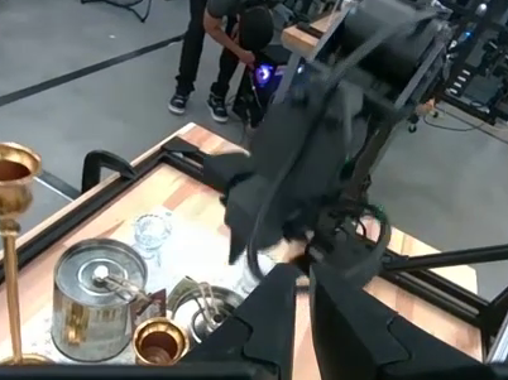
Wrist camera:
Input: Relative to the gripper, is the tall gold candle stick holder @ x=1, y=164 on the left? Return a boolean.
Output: true
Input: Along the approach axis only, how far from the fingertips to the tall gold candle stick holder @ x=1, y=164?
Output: 0.102 m
